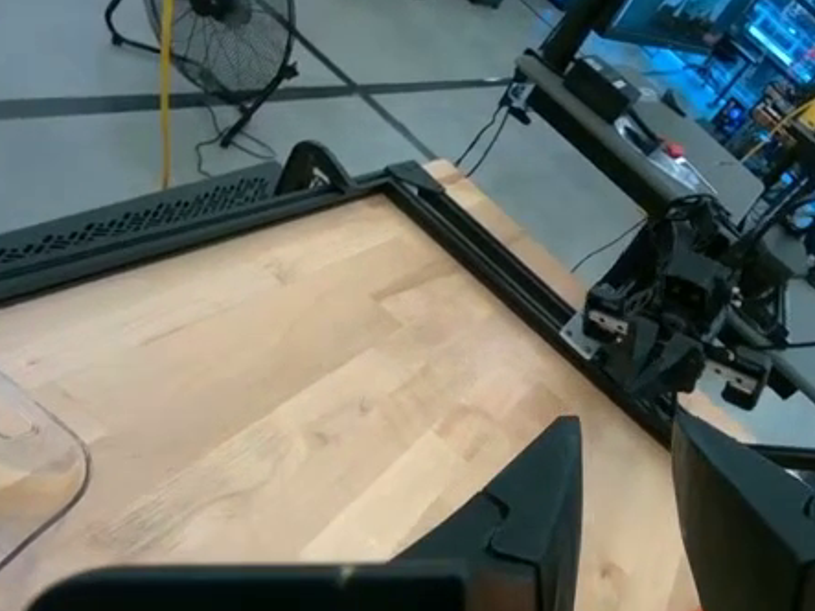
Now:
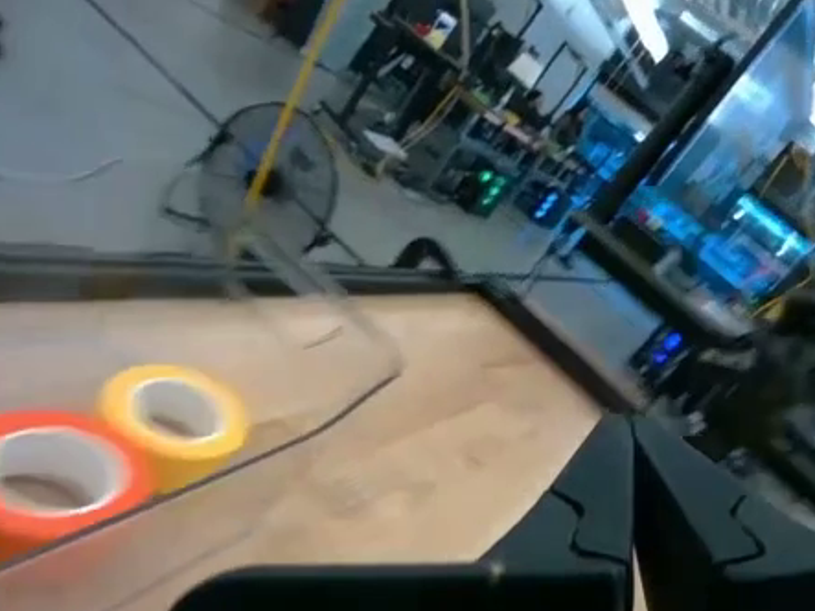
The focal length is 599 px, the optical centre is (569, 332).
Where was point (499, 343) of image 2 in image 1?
[402, 258]
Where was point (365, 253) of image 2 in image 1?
[351, 69]
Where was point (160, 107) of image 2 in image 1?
out of view
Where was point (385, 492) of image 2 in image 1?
[204, 509]
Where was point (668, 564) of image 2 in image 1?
on the gripper
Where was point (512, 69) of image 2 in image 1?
out of view
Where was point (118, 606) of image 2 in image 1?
out of view
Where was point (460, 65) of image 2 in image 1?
out of view
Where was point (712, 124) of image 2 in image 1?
out of view
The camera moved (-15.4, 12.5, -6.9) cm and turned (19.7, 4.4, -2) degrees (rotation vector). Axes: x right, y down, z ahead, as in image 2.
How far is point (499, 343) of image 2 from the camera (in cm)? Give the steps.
Match in image 1: (402, 258)
Lens distortion: small
Without the rotation = (402, 258) rotated by (-19.7, -4.4, 2) degrees = (347, 460)
Shift in x = 347 - 499 = -152 px
Pixels from centre = 347 - 569 = -222 px
Depth = (focal length × move right - pixels from centre × move ahead) / shift = (599 × (-15.4) - (-222) × (-6.9)) / (-152) = (-9224.6 - 1531.8) / (-152) = -10756.4 / (-152) = 70.8 cm
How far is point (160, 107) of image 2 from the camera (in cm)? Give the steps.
Match in image 1: out of view, so can't triangulate
Depth ≈ 283.8 cm
